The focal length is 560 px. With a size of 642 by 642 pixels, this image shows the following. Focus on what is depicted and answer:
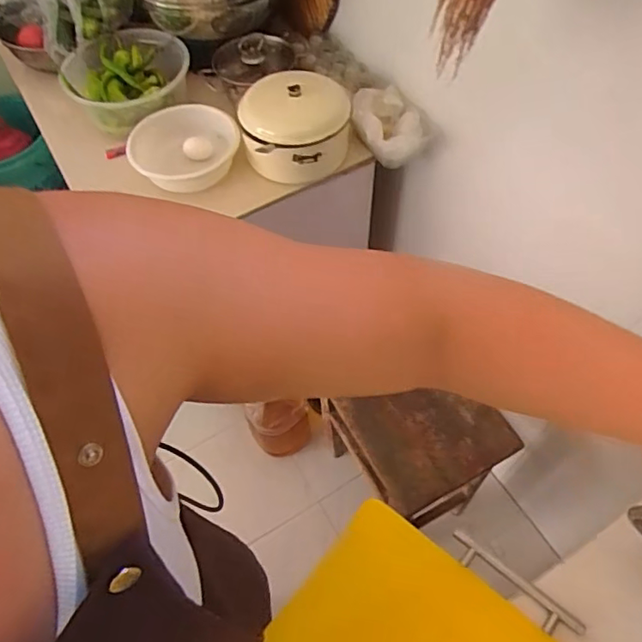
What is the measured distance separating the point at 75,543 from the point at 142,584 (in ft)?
0.140

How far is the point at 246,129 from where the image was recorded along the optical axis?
3.000 ft

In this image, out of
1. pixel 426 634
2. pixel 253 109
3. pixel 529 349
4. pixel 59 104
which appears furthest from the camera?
pixel 59 104

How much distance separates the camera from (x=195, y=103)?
99.7 centimetres

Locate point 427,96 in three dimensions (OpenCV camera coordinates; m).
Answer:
(0.281, -0.591, 1.462)

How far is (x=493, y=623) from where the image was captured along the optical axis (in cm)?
53.8

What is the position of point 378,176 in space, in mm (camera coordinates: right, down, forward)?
(107, -268, 1028)

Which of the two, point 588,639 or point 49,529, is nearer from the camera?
point 49,529

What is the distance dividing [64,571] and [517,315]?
0.919ft

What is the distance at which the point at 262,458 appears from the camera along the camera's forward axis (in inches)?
58.52

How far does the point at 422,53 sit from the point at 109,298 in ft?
4.348

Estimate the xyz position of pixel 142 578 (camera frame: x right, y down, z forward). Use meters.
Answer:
(-0.082, 0.118, 0.255)

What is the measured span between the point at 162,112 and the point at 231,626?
0.923 meters

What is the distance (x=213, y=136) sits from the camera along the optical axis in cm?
101.5

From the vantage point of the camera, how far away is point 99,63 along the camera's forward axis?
1.059 metres

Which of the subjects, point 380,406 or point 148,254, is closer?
point 148,254

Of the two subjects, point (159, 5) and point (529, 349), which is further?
point (159, 5)

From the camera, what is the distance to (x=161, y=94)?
1001 millimetres

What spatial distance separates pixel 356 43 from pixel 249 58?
2.011ft

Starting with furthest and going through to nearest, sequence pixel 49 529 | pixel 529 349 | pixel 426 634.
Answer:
pixel 426 634, pixel 529 349, pixel 49 529

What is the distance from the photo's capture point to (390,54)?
4.777 ft

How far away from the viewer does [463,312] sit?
349 millimetres

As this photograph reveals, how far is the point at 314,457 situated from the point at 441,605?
93.6 cm
